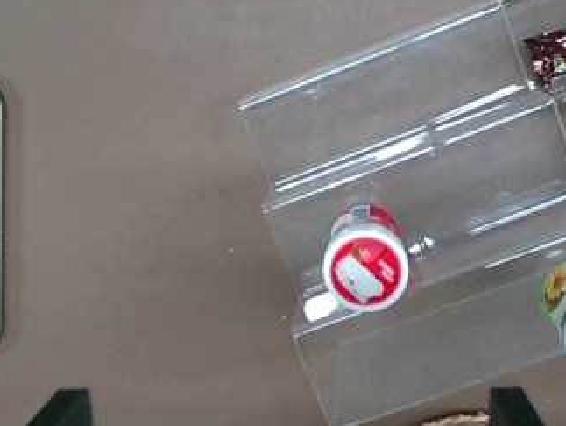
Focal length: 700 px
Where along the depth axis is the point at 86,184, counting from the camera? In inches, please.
24.2 inches.
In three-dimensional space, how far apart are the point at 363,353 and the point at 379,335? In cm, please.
2.1 centimeters.
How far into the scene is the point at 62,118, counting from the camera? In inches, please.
23.8 inches.
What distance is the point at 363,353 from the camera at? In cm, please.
56.4 centimeters.
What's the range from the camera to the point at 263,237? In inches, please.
23.8 inches.
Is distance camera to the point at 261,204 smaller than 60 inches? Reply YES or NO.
YES.
